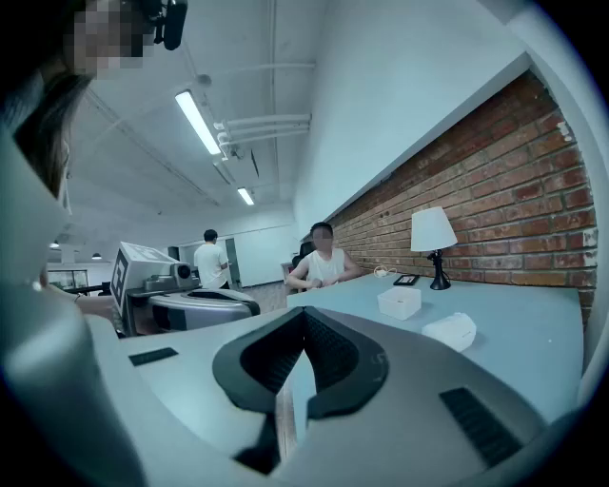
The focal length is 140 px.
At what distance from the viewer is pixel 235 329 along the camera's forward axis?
0.07 meters

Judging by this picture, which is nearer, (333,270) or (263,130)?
(333,270)

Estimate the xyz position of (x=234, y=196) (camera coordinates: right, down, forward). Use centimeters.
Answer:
(-235.7, -143.8, 446.4)

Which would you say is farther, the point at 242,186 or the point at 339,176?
the point at 242,186

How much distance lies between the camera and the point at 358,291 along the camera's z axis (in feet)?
2.60

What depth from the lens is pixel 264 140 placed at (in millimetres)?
2317

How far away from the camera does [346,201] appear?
1.30 metres

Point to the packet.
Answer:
[449, 330]

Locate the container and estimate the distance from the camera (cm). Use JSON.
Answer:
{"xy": [399, 303], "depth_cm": 40.9}

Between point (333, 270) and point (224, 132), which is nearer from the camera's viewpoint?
point (333, 270)

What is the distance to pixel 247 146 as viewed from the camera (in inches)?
93.72

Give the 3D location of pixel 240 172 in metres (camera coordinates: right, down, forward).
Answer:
(-1.387, -1.435, 2.794)

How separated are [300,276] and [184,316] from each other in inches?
51.04

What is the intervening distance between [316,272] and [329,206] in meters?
0.85

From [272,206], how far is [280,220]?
60.1 cm

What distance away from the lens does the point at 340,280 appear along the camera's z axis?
4.090 ft

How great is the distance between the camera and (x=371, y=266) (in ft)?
4.21

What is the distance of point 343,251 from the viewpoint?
1.39 m

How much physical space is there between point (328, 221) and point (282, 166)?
2013 millimetres
